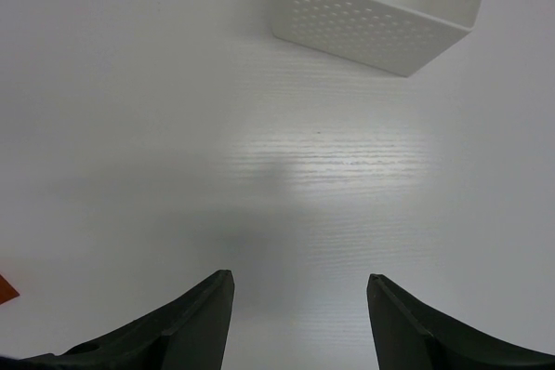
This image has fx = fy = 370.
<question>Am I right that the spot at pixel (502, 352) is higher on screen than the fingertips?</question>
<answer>no</answer>
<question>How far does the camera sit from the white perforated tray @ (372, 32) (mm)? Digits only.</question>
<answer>236</answer>
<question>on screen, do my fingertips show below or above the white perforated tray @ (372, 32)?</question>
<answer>below</answer>
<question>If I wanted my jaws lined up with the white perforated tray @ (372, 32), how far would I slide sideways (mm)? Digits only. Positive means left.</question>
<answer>-49</answer>
